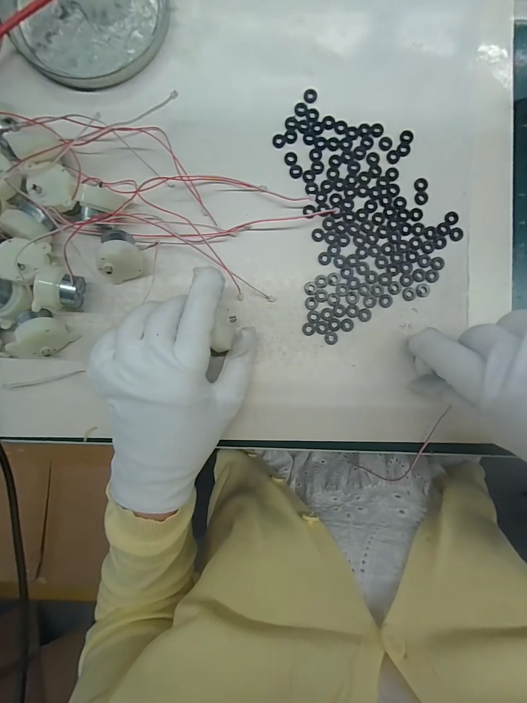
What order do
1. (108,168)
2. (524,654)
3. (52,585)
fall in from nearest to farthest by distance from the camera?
(524,654), (108,168), (52,585)

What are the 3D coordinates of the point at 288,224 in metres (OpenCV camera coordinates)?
(0.020, -0.105, 0.240)

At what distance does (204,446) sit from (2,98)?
32.0 centimetres

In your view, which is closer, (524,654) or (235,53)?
(524,654)

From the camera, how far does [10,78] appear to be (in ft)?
0.762

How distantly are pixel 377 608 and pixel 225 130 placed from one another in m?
0.350

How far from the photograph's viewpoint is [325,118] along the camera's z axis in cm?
23.6

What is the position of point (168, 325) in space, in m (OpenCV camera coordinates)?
(-0.063, -0.018, 0.194)

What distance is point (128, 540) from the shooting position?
0.702 ft

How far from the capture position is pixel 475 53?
236 millimetres

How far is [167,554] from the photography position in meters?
0.253

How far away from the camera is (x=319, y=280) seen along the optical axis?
0.784 feet

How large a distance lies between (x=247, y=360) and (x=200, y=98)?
0.216m

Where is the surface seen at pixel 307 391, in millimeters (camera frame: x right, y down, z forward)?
(36, 32, 240)

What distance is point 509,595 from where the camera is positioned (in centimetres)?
18.2

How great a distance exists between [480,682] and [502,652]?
0.066 feet

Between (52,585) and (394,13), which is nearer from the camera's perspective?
(394,13)

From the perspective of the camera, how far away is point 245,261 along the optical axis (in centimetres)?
23.8

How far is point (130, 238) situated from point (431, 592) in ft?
1.025

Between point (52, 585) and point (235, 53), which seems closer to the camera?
point (235, 53)

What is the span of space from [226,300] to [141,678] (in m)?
0.232

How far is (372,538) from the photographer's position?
220 millimetres

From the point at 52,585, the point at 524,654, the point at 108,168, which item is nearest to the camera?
the point at 524,654
